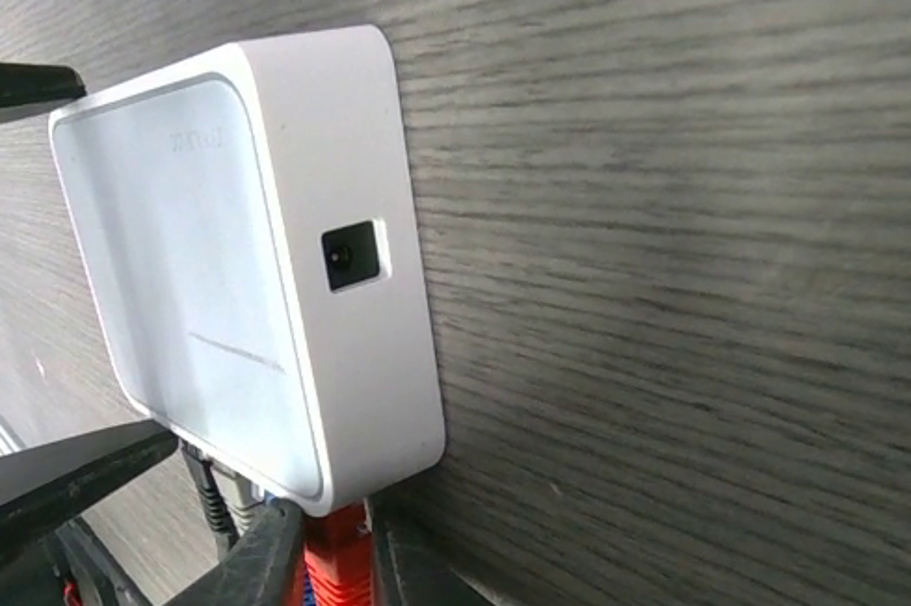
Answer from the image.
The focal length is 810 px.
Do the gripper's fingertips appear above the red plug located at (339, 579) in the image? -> Yes.
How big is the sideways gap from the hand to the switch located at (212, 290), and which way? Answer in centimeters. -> Measured sideways from the fingers, the position of the switch located at (212, 290) is 2.0 centimeters left.
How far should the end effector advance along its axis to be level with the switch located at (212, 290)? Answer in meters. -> Counting only the direction the gripper points, the switch located at (212, 290) is ahead of the jaw tips by 0.016 meters.
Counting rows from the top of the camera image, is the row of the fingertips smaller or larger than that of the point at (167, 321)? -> The row number is larger for the fingertips.
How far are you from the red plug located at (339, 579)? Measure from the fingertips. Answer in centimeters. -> The separation between the fingertips and the red plug located at (339, 579) measures 1.2 centimeters.
